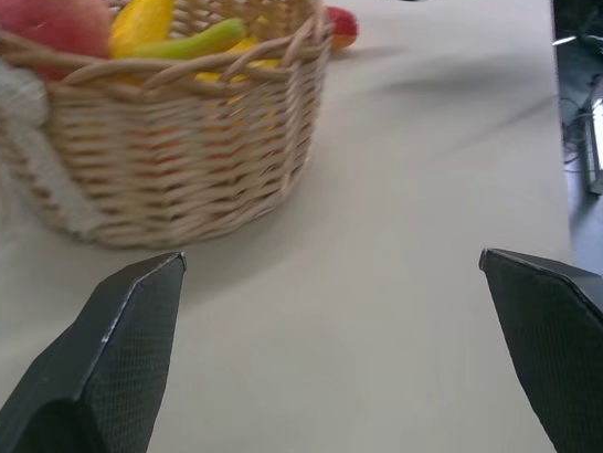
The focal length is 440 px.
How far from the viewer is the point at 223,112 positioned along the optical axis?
0.183 meters

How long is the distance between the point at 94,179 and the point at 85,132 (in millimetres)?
28

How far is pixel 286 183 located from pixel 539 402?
0.598 feet

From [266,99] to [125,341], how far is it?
5.85 inches

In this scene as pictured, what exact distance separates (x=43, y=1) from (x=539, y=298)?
0.226m

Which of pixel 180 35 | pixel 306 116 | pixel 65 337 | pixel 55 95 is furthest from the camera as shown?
pixel 180 35

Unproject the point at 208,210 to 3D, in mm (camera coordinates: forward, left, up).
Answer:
(217, 47, 8)

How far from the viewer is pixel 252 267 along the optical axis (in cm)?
22.9

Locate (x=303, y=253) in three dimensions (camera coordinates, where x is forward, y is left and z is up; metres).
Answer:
(0.240, -0.001, -0.015)

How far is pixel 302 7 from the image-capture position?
0.948 feet

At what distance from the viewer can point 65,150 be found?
185 mm

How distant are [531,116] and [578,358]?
369 millimetres

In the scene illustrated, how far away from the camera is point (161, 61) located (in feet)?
0.542

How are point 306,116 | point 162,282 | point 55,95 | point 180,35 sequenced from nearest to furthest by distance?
point 162,282, point 55,95, point 306,116, point 180,35

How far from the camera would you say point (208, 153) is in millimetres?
194

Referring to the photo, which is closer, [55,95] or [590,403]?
[590,403]

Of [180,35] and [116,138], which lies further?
[180,35]

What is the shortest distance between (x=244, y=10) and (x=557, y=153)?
0.264 meters

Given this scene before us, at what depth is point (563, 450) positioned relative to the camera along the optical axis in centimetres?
7.3

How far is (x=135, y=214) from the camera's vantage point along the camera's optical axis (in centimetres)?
21.2

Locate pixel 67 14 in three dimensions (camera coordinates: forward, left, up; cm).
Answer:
(19.8, 10.9, 9.9)

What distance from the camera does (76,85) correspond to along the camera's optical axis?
0.545ft
